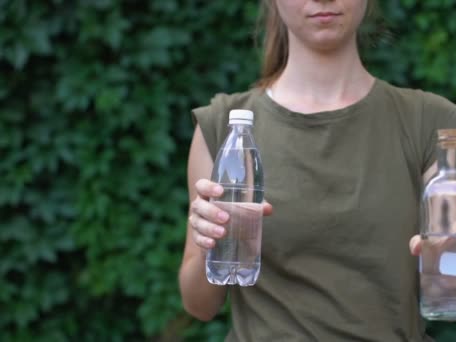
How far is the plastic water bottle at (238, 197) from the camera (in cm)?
223.4
